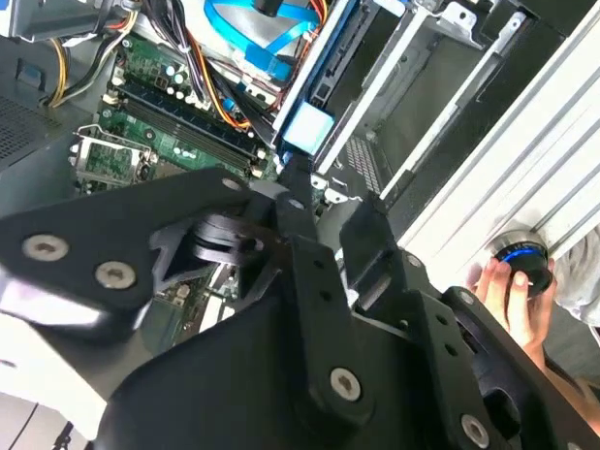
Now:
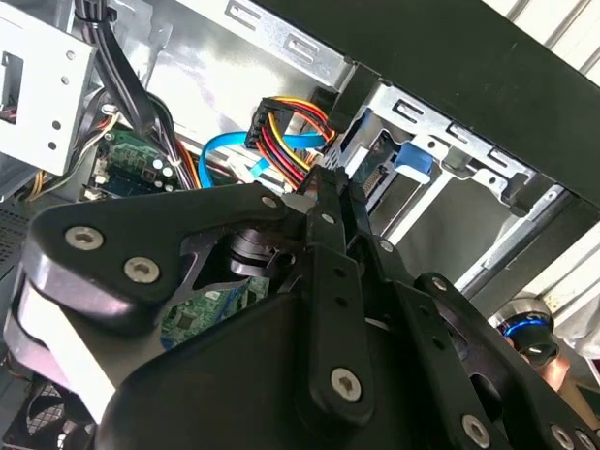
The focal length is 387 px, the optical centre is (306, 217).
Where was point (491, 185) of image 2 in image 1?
[462, 21]
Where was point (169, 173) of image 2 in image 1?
[180, 80]
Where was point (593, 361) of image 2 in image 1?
[596, 329]
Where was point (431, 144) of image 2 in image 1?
out of view
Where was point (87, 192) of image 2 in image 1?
[106, 97]
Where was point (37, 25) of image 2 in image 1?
out of view
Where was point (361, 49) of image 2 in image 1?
out of view
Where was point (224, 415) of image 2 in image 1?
on the gripper
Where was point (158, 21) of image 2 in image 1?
out of view
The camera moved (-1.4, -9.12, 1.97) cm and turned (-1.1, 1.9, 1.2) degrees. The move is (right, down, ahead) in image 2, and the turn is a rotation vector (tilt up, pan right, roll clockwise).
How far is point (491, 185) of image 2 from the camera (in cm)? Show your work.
In image 1: (462, 21)
Lens distortion: small
Without the rotation = (462, 21) rotated by (1.1, -1.9, -1.2) degrees = (445, 11)
Parallax in y = 11 - 185 = -174 px
Pixels from centre = 11 - 217 = -206 px
Depth = (focal length * move down - pixels from centre * move ahead) / parallax = (387 * (-9.12) - (-206) * 1.97) / (-174) = (-3529.44 - (-405.82)) / (-174) = -3123.62 / (-174) = 18.0 cm
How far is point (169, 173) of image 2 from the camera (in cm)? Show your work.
In image 1: (180, 80)
Lens distortion: small
Without the rotation = (180, 80) rotated by (1.1, -1.9, -1.2) degrees = (162, 73)
Parallax in y = 73 - 173 = -100 px
Pixels from centre = 73 - 217 = -144 px
Depth = (focal length * move down - pixels from centre * move ahead) / parallax = (387 * (-9.12) - (-144) * 1.97) / (-100) = (-3529.44 - (-283.68)) / (-100) = -3245.76 / (-100) = 32.5 cm
